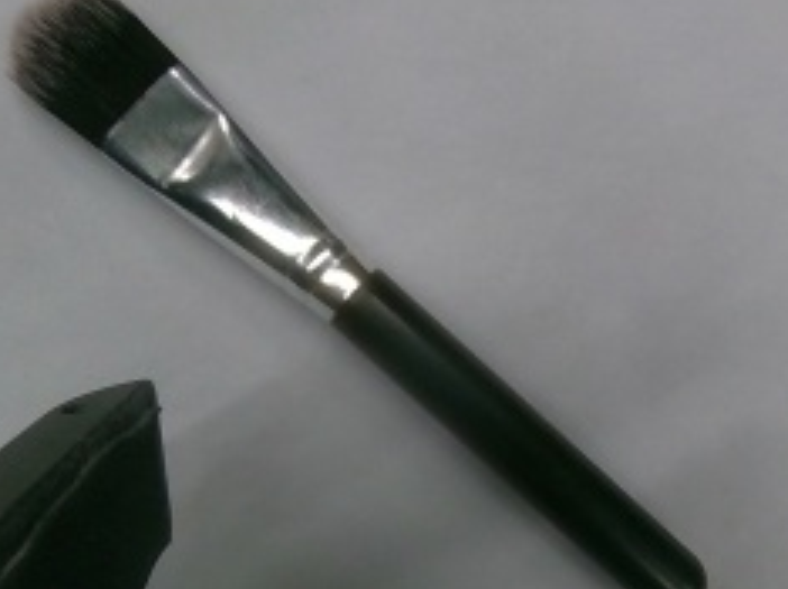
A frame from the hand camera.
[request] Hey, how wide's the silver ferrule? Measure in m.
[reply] roughly 0.015 m
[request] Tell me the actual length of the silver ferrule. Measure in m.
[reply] roughly 0.045 m
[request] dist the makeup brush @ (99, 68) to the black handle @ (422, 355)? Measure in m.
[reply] roughly 0.068 m
